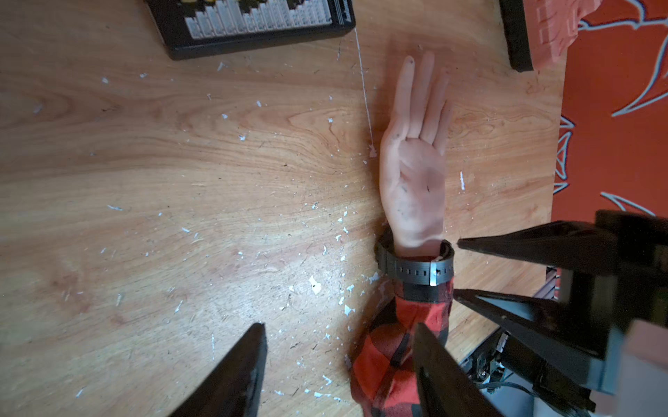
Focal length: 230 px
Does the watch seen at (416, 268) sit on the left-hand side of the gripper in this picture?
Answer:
Nope.
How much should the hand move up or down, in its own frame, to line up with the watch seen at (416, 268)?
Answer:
Down: 7.1cm.
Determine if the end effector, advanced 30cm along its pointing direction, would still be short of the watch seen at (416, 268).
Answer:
Nope.
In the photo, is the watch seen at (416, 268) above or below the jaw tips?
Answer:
Above.
